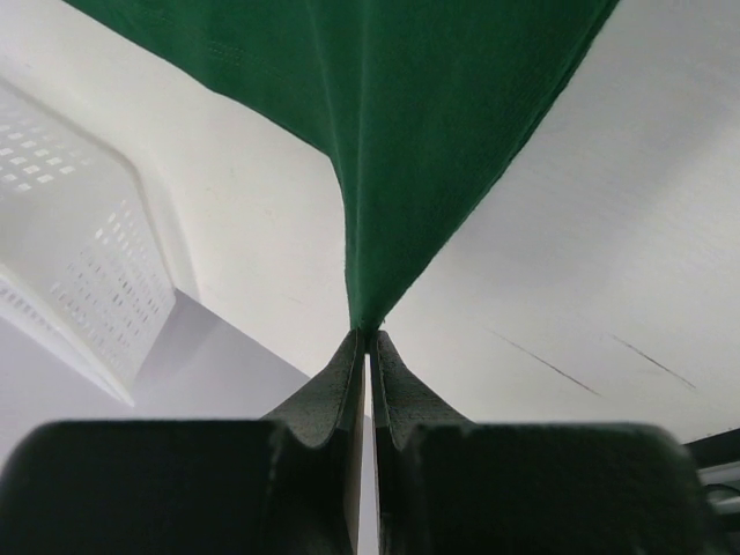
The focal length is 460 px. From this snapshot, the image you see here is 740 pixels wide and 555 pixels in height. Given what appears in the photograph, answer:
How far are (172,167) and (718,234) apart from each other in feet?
0.90

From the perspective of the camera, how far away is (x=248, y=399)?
1.543 ft

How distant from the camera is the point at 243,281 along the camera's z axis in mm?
342

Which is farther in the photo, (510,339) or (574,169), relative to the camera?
(510,339)

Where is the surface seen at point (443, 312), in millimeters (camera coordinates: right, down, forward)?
(36, 14, 236)

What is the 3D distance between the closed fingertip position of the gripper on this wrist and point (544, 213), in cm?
7.6

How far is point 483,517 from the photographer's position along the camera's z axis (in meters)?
0.03

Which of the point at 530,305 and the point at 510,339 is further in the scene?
the point at 510,339

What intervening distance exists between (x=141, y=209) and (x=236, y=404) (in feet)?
0.74

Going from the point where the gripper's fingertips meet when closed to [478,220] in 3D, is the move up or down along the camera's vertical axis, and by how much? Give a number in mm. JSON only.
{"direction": "up", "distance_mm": 43}

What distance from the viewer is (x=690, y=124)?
11.8cm

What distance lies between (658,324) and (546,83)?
0.10 m

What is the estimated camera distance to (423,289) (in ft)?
0.76

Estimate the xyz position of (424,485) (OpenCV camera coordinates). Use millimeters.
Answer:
(4, 14, 31)

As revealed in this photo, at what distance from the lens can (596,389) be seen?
21.3cm

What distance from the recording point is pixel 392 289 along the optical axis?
15.0 centimetres

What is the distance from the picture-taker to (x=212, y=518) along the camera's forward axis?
0.097 feet

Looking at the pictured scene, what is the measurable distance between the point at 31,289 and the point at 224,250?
0.12 m

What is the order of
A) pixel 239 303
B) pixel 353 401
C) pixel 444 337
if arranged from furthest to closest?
pixel 239 303 → pixel 444 337 → pixel 353 401

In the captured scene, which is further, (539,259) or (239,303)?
(239,303)

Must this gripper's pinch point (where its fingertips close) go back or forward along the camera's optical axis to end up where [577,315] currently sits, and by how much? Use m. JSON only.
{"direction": "forward", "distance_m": 0.037}

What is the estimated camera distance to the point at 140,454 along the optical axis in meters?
0.03

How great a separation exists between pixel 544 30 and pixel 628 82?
0.03 meters

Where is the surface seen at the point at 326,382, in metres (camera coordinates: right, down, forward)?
(-0.010, 0.021, 0.096)

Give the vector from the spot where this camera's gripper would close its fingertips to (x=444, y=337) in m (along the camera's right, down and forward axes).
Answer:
(0.041, 0.012, 0.102)

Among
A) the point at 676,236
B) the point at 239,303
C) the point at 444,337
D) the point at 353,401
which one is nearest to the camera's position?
the point at 353,401

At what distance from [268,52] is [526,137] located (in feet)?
0.34
